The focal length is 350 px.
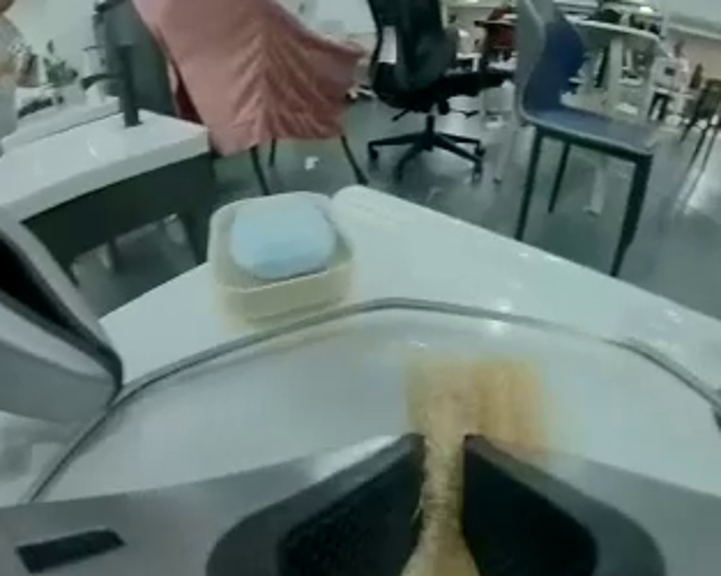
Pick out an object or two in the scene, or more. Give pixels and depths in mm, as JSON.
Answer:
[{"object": "brush", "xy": [450, 404], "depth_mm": 114}]

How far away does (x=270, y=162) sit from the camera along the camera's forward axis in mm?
1850

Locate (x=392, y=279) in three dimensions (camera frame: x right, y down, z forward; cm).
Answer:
(1.8, -0.4, 19.3)

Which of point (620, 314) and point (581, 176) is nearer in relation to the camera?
point (620, 314)

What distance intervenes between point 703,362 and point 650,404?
4.1cm

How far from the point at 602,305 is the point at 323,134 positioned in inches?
52.89

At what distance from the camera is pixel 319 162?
180.7 centimetres

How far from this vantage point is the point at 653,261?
0.955 m

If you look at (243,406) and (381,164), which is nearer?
(243,406)

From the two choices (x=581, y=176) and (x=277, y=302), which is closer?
(x=277, y=302)

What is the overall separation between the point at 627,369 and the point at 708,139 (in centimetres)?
303.6

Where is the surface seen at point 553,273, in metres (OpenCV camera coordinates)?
(0.109, -0.008, 0.177)

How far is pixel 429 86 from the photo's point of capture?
4.247 feet

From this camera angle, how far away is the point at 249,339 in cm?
15.6

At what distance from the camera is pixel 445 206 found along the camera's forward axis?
4.342 ft

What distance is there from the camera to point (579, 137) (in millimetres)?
743

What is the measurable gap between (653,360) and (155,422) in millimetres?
214

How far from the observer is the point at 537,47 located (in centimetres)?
69.3
